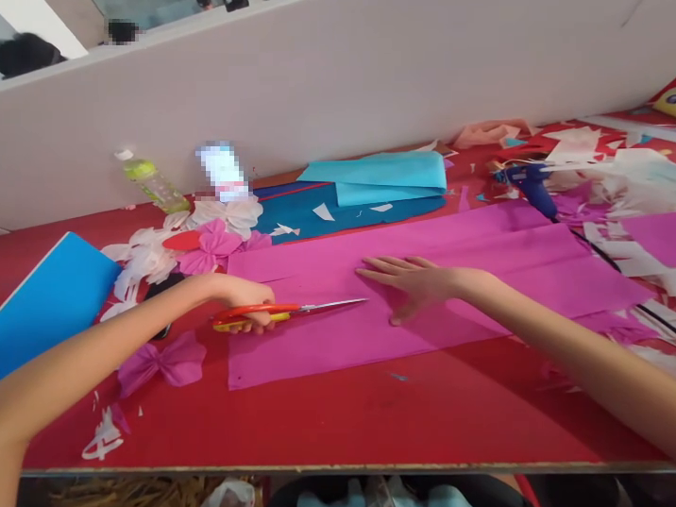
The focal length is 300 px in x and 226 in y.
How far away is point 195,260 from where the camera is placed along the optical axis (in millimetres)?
509

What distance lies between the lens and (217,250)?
1.722ft

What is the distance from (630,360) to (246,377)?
0.368 metres

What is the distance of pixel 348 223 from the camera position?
54.3 centimetres

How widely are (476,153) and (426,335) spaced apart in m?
0.499

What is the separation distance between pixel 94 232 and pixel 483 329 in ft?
2.814

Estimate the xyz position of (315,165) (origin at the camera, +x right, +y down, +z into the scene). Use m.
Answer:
(-0.050, -0.250, 0.615)

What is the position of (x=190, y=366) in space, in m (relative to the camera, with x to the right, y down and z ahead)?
(-0.203, 0.203, 0.401)

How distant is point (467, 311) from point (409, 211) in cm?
23.6

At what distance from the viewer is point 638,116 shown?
650mm

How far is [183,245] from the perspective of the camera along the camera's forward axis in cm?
52.9

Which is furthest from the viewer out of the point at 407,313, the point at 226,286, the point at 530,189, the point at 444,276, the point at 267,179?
the point at 267,179

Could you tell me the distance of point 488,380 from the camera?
0.354 meters

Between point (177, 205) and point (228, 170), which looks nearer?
point (228, 170)

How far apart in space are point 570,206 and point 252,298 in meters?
0.507

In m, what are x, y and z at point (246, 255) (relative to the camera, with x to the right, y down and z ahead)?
(-0.166, 0.005, 0.520)

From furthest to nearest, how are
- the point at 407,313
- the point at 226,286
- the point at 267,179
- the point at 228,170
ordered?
the point at 267,179 → the point at 228,170 → the point at 407,313 → the point at 226,286

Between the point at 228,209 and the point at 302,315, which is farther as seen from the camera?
the point at 228,209

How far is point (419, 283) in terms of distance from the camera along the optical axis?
37.5cm

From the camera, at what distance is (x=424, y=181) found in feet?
1.828

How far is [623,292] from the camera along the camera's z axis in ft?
1.341

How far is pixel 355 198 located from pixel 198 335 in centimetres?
40.9

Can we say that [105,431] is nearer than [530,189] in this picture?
Yes
